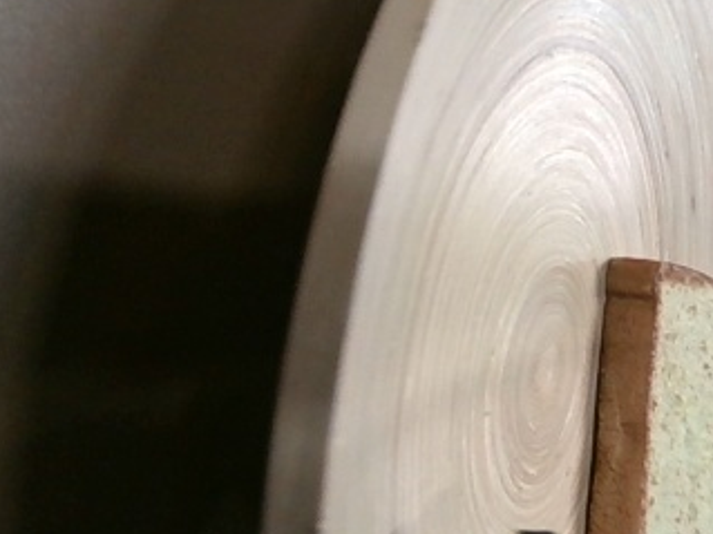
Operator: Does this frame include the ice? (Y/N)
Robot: N
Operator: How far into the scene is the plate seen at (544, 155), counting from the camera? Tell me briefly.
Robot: 8.4in.
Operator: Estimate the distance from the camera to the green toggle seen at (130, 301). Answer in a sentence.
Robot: I don't see a green toggle.
